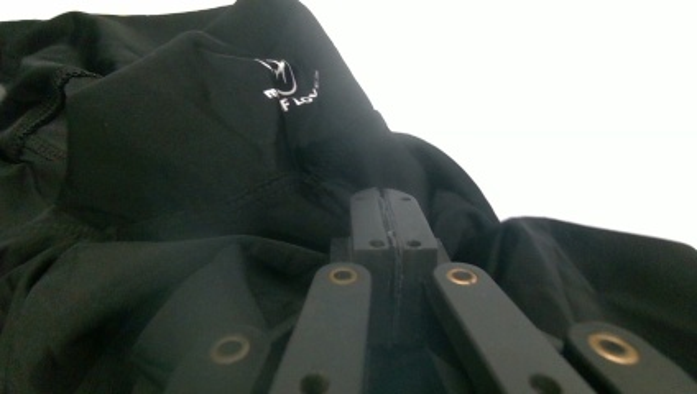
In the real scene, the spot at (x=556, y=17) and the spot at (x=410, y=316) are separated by 0.229 m, point to point.
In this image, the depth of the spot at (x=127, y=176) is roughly 0.129 m.
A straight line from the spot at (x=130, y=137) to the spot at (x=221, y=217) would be 0.042 m long.
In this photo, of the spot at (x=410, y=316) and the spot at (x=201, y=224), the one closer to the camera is the spot at (x=410, y=316).
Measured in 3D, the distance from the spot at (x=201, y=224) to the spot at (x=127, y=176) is 0.031 m.
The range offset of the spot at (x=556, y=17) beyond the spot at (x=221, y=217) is 0.088 m.
